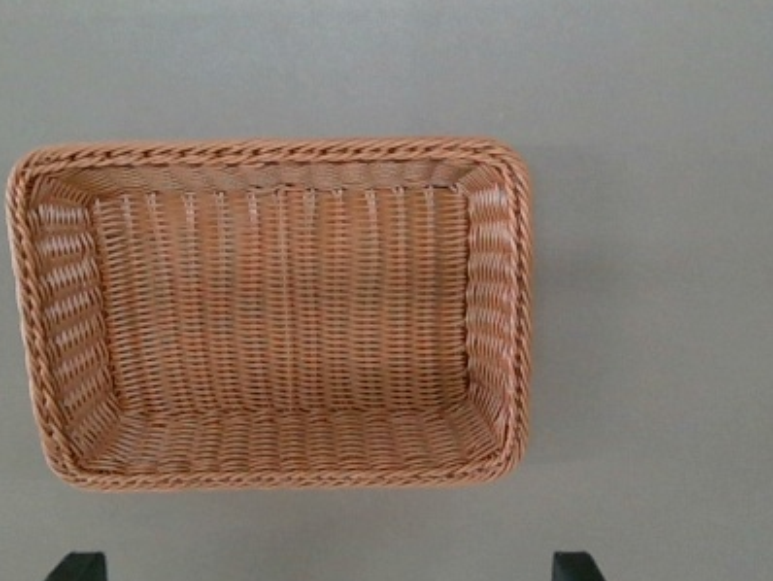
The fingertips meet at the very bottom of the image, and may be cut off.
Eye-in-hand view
depth at the brown basket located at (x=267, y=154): 48.5 centimetres
TCP correction for the brown basket: Left: 6.2 centimetres and up: 11.7 centimetres
